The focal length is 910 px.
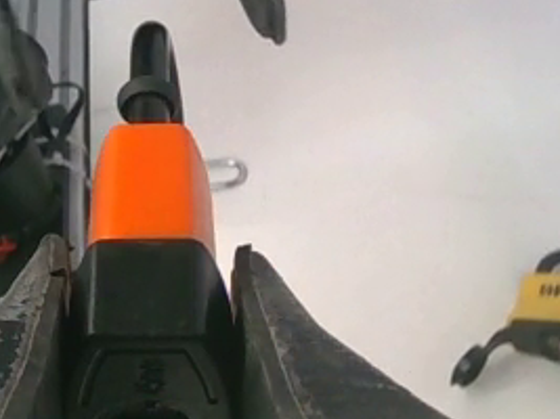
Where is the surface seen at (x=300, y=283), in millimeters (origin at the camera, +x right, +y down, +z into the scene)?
(10, 42, 527)

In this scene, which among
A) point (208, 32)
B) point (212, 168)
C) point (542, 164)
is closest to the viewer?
point (542, 164)

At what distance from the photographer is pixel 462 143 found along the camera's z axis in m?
0.58

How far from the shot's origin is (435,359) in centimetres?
48.4

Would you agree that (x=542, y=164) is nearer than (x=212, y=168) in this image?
Yes

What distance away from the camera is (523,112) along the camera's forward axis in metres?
0.60

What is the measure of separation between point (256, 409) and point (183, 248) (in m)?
0.03

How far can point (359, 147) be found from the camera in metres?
0.59

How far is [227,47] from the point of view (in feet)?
2.25

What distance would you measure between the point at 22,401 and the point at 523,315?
406 mm

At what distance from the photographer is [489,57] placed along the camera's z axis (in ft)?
2.08

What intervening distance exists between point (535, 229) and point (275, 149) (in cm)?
17.1

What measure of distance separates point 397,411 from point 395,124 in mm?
527

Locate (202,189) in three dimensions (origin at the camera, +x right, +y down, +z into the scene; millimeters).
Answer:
(-12, -3, 132)

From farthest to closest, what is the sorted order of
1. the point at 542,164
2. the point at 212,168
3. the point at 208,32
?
the point at 208,32, the point at 212,168, the point at 542,164

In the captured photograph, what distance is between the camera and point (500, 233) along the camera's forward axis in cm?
53.3

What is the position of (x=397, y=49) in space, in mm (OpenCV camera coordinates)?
(81, -115, 654)

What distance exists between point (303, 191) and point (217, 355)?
0.47m

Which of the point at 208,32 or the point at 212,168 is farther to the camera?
the point at 208,32

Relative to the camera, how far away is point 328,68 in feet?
2.13

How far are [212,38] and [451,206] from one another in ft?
0.81

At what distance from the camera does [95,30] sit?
72.6 centimetres
